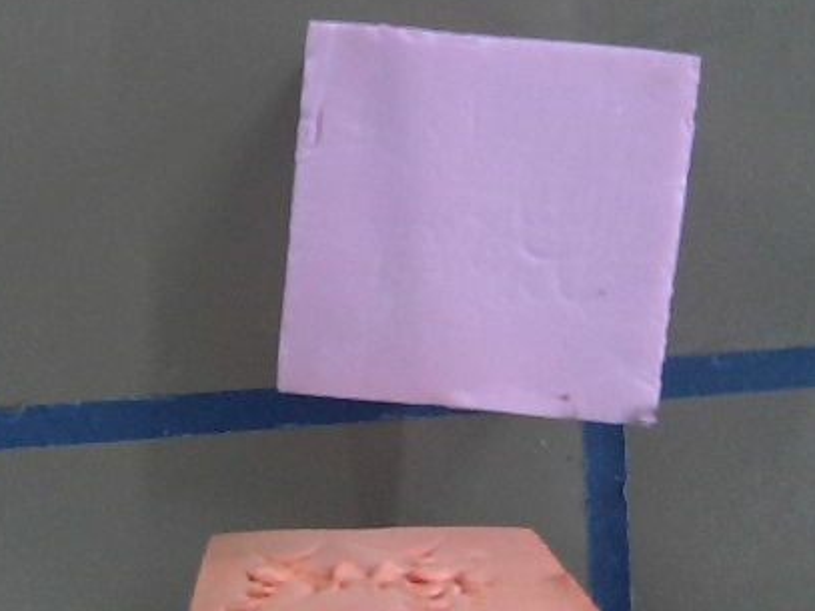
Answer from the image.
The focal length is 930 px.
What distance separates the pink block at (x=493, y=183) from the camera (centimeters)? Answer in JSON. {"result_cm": 14.6}
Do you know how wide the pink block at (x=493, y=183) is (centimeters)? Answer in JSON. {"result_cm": 6.1}
